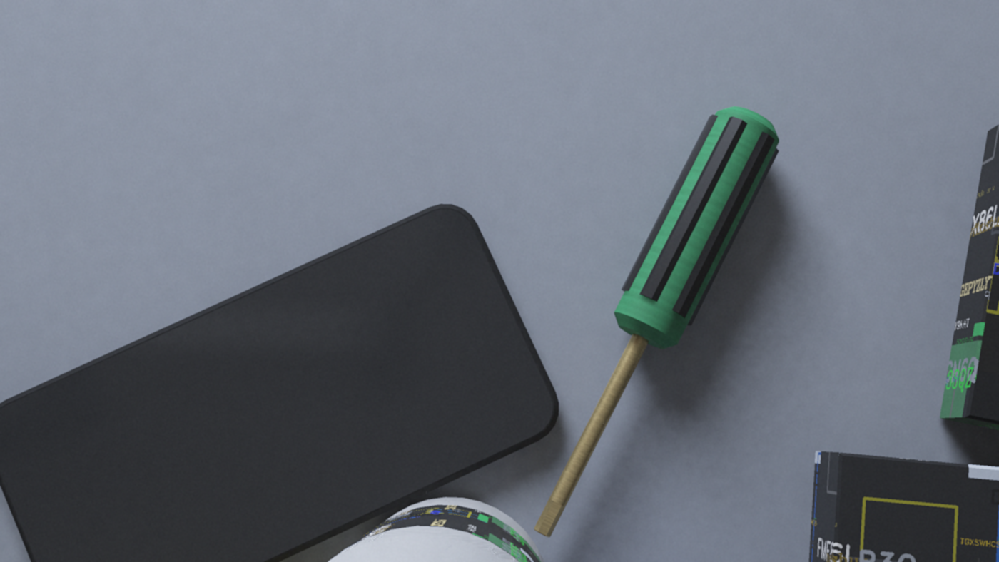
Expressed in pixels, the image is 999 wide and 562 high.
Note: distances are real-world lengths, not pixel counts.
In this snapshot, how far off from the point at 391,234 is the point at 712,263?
0.313ft

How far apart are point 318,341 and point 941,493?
182mm

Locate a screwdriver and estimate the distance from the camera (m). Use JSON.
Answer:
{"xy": [678, 262], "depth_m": 0.352}

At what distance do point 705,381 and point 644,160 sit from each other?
0.070 metres

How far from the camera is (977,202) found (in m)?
0.373

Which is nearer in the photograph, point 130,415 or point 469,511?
point 469,511

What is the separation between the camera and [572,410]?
14.52 inches

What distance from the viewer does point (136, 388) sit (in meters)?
0.362

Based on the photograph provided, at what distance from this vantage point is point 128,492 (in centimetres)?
35.9

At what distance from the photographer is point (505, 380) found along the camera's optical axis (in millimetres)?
362

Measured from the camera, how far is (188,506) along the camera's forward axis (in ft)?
1.175

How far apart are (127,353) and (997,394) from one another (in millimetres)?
252

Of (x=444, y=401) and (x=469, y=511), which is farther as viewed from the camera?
(x=444, y=401)

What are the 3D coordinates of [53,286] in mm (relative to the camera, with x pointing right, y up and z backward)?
(-136, -2, -375)

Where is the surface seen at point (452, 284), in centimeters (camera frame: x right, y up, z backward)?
(-1.4, -0.1, -36.6)

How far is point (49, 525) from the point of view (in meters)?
0.358

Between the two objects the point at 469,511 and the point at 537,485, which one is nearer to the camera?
the point at 469,511

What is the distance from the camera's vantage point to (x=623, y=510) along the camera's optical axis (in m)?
0.365
